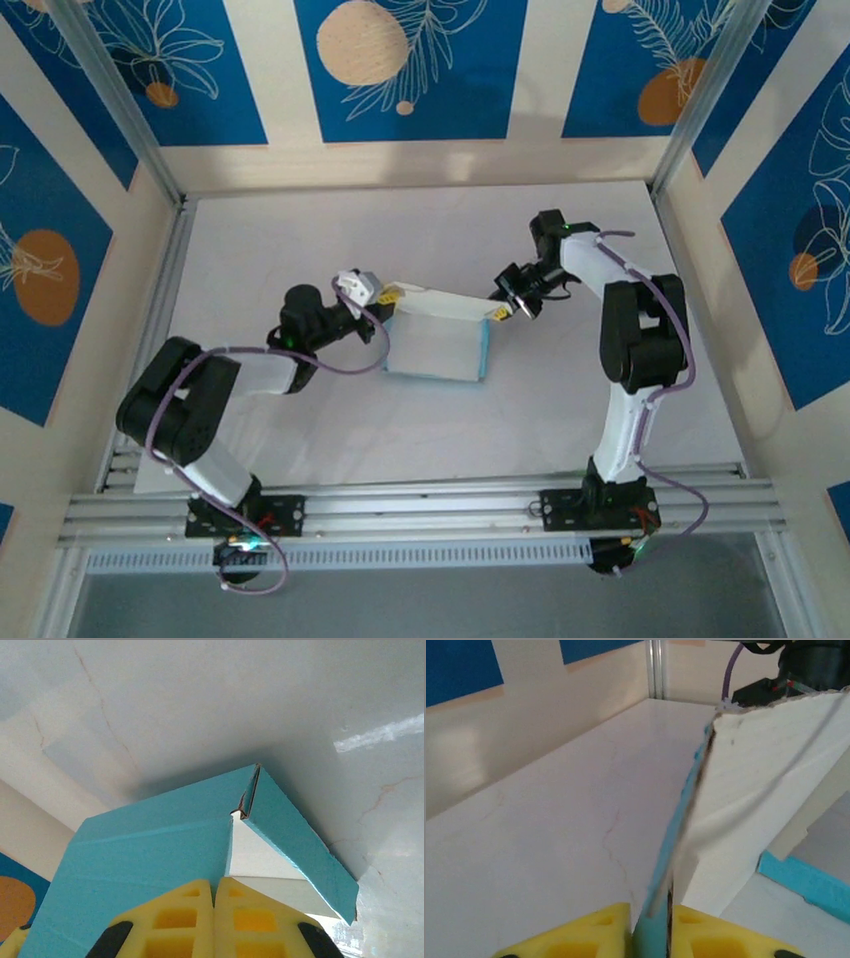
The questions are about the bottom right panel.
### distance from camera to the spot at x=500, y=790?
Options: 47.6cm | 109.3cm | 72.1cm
47.6cm

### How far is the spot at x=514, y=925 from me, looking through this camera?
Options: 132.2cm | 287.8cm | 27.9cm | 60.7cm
27.9cm

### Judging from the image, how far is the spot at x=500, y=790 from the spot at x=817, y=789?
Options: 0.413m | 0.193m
0.413m

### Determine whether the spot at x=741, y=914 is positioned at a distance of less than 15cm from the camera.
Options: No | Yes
No

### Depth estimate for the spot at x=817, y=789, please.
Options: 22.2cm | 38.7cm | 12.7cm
22.2cm

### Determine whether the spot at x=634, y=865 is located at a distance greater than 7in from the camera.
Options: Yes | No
Yes

